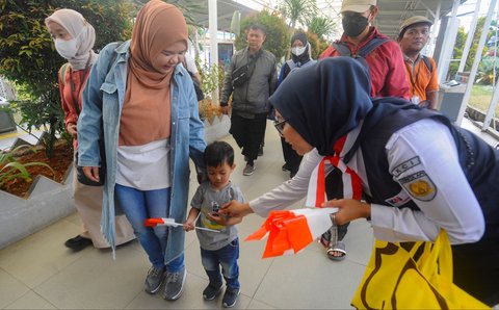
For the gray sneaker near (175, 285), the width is 0.11 metres.
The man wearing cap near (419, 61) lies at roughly 2.74 metres from the camera.
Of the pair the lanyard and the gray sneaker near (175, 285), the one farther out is the lanyard.
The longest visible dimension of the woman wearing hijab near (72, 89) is 1.54 metres.
